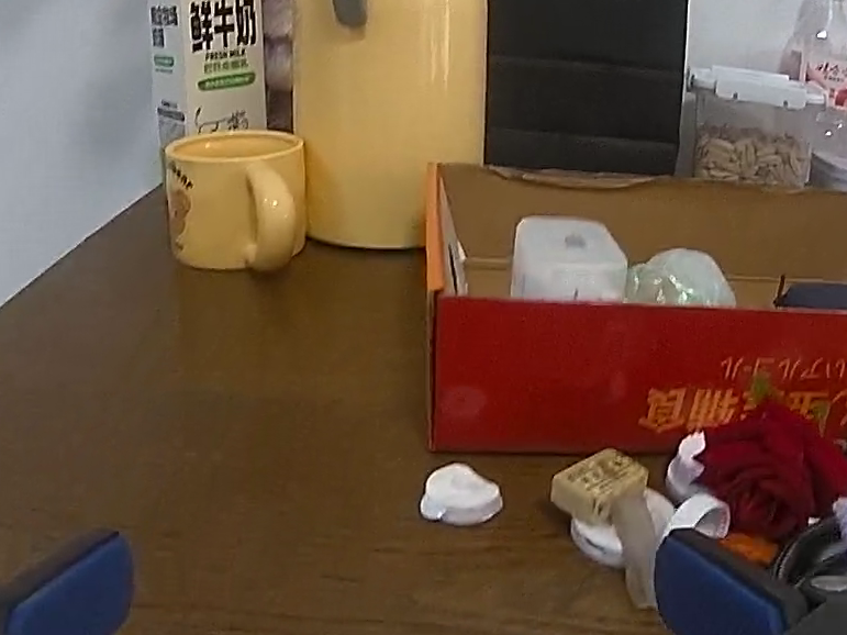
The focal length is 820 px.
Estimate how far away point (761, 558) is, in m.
0.26
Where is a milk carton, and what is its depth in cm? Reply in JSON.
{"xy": [209, 30], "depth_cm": 59.8}
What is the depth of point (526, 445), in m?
0.34
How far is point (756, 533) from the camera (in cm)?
26.5
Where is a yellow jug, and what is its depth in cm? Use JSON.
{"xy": [390, 41], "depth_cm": 51.5}
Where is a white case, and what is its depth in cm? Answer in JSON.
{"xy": [566, 260], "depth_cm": 32.0}
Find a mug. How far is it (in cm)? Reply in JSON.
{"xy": [236, 200], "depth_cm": 51.3}
